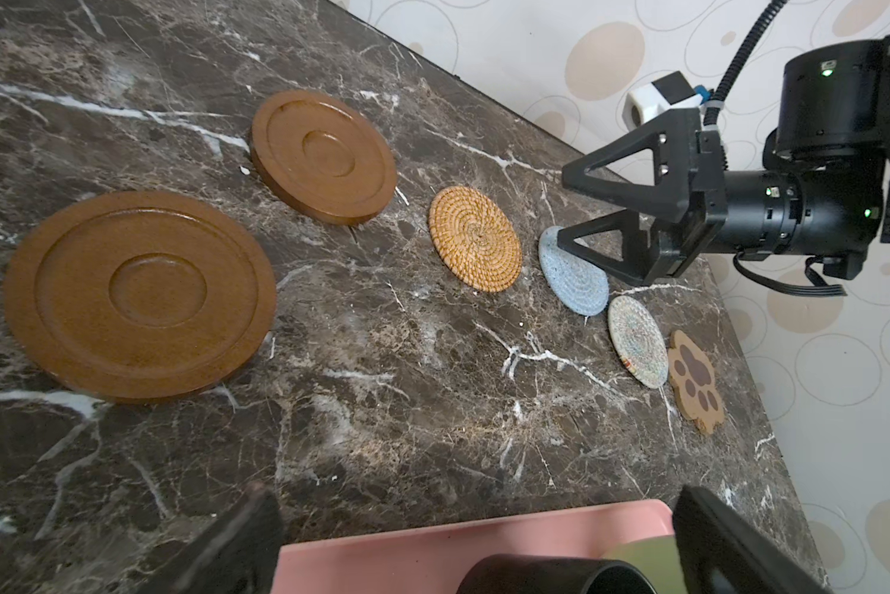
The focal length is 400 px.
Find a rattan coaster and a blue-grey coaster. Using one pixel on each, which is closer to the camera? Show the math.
Rattan coaster: pixel (472, 232), depth: about 37.6 cm
Blue-grey coaster: pixel (579, 282), depth: about 44.9 cm
Comparison: 37.6 < 44.9
Closer to the camera: rattan coaster
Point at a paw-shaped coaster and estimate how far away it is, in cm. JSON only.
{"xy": [690, 366], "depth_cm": 52.7}
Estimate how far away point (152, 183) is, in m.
0.237
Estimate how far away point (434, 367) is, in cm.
29.8
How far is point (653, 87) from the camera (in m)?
0.323
